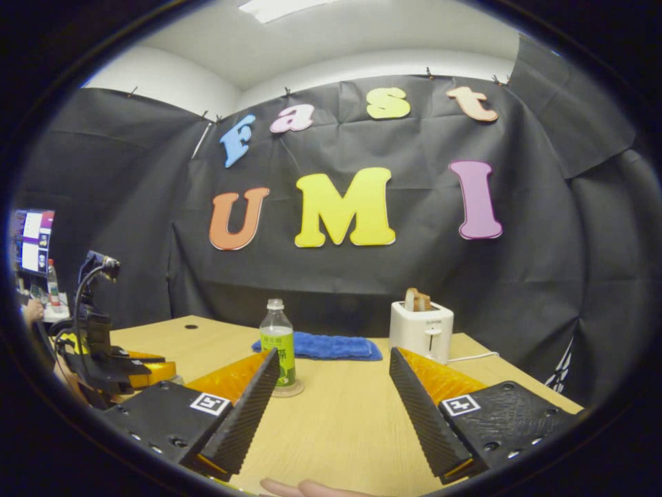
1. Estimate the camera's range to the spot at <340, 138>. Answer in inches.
roughly 32.8 in
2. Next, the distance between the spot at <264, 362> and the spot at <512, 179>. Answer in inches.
roughly 32.7 in
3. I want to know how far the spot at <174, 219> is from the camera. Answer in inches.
roughly 41.6 in
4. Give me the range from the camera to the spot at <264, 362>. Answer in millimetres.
roughly 114 mm
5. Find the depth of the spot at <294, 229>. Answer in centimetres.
roughly 81.3 cm
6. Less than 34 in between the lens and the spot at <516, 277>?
yes
